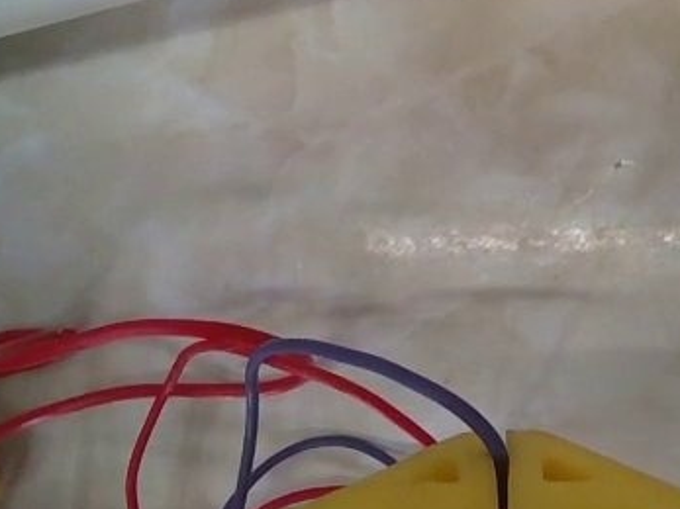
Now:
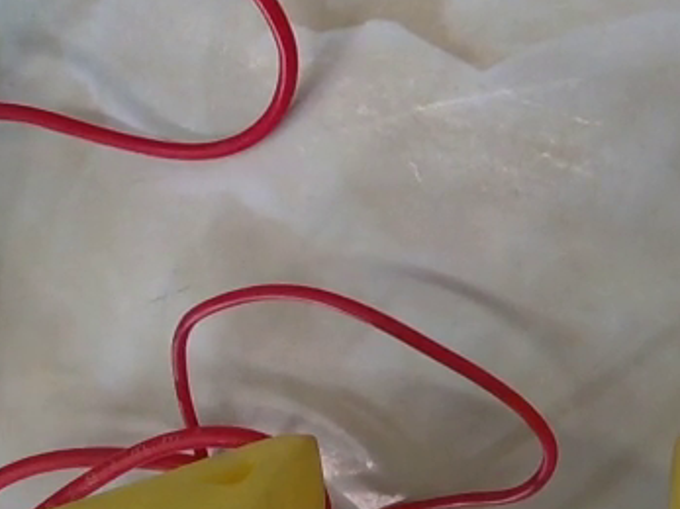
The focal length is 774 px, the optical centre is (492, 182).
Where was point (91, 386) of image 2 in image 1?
out of view
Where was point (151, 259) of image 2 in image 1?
out of view
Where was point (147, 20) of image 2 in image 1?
out of view
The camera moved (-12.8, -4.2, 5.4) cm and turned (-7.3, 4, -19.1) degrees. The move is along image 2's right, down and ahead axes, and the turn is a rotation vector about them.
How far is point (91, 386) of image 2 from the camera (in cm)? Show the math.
In image 1: out of view, so can't triangulate
Estimated depth ≈ 12.7 cm
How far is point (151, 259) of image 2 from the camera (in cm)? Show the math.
In image 1: out of view, so can't triangulate
Estimated depth ≈ 12.4 cm
